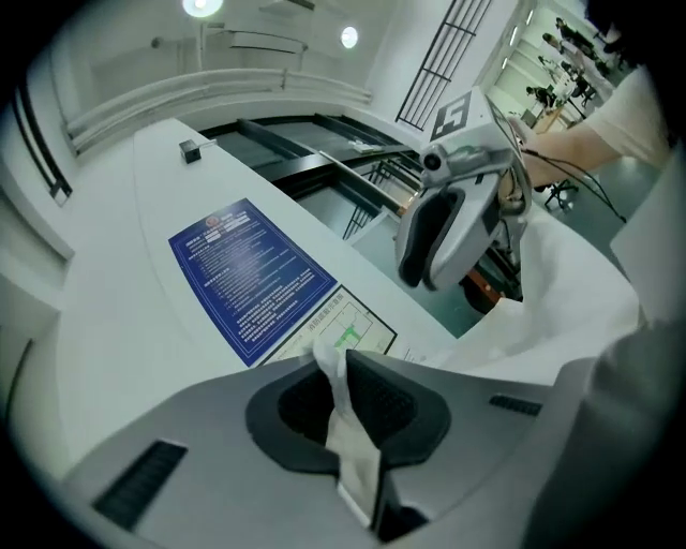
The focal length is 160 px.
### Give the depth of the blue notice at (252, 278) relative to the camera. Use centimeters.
That's 38.3 centimeters.

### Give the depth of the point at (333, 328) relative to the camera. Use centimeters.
That's 38.3 centimeters.

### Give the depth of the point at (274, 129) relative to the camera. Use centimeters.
That's 203.7 centimeters.

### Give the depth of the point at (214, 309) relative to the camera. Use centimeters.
That's 31.8 centimeters.

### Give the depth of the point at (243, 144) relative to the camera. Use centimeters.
That's 161.1 centimeters.

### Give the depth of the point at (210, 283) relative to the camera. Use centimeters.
That's 34.2 centimeters.

